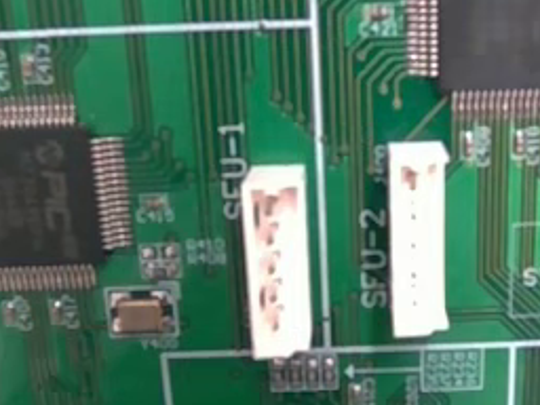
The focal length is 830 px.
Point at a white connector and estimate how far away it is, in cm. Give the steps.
Location: (418, 176)
Endpoints: (418, 142), (418, 336)
Size in the image = 336 - 142 = 194 px
Physical size ≈ 1.3 cm
Depth = focal length * physical size / size in the image = 830 * 1.3 / 194 = 5.6 cm
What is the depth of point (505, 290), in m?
0.06
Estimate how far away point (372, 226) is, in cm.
5.9
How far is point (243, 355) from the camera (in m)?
0.06
